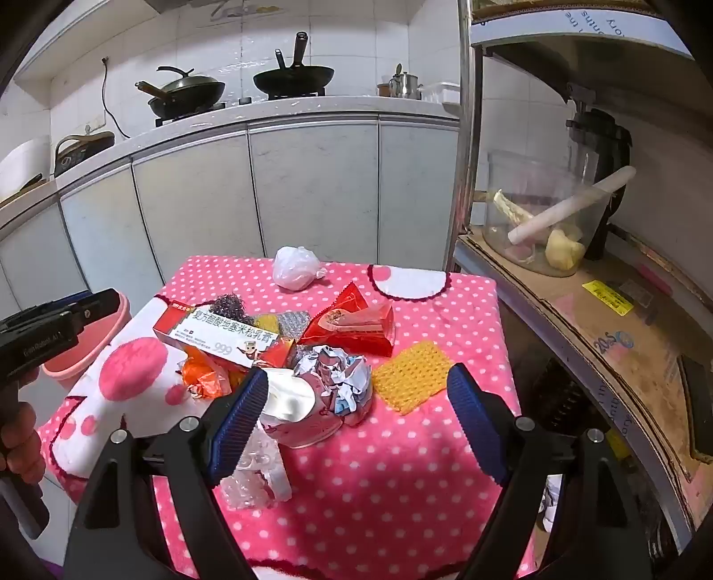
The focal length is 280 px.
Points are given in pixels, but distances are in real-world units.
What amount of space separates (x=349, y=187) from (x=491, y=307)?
642mm

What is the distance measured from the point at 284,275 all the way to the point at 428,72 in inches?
47.90

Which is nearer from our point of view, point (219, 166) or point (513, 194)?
point (513, 194)

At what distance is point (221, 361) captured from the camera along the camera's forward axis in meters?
0.201

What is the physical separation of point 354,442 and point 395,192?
82.7 cm

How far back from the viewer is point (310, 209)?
2.719 ft

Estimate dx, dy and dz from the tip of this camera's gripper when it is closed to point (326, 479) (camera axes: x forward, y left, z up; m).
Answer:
(0.044, 0.025, -0.103)

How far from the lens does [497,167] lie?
355 mm

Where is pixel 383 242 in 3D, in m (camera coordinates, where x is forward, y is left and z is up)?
(0.973, -0.093, 0.186)

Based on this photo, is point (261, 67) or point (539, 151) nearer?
point (539, 151)

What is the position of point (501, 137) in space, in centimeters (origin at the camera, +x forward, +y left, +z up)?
(69.6, -46.9, 51.0)

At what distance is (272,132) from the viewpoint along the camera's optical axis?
0.663 meters

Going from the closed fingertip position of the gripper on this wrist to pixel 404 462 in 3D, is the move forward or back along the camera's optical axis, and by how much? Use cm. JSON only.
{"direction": "forward", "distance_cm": 5.5}

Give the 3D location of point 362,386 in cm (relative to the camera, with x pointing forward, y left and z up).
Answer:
(19.3, -0.3, -6.7)

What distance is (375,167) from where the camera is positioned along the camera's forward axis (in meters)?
0.806

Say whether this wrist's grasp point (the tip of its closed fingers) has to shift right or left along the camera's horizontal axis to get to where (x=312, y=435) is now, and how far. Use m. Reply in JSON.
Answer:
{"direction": "left", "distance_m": 0.035}

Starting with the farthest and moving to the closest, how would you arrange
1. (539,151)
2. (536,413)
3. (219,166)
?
(219,166) > (539,151) > (536,413)

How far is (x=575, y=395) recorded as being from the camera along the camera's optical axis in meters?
0.426

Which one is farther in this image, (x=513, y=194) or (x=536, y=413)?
(x=536, y=413)

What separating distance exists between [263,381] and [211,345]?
13.3cm

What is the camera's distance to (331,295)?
1.197 ft

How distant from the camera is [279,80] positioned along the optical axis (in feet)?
2.413

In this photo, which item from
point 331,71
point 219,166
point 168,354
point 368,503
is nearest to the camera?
point 368,503

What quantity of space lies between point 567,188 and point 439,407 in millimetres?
377

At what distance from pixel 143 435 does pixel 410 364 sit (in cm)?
27.7

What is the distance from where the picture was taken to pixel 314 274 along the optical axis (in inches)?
14.30

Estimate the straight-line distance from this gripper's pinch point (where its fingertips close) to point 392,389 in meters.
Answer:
0.120
